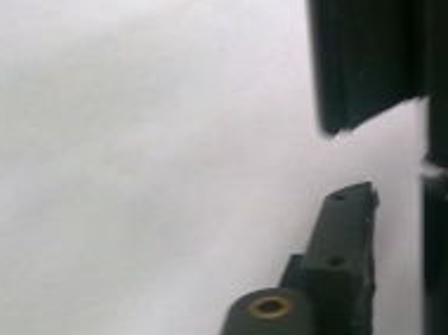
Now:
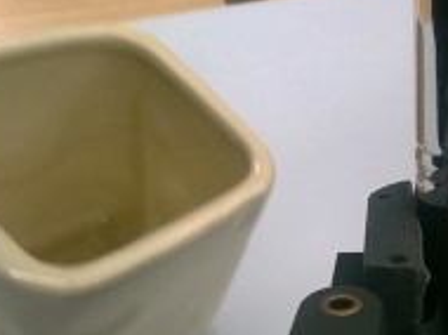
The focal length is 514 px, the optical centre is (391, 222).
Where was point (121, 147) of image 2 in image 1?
out of view
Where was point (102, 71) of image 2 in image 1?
out of view
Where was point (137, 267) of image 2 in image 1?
out of view
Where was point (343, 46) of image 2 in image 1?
out of view
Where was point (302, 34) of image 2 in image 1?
out of view
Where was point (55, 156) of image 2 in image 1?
out of view
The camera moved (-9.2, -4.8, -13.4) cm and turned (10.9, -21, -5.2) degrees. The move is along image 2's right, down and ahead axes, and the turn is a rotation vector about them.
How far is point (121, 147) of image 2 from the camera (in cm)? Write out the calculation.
Match in image 1: out of view, so can't triangulate
Depth by eye ~ 19.8 cm
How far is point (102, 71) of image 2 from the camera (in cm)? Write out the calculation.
Match in image 1: out of view, so can't triangulate
Depth by eye ~ 16.9 cm
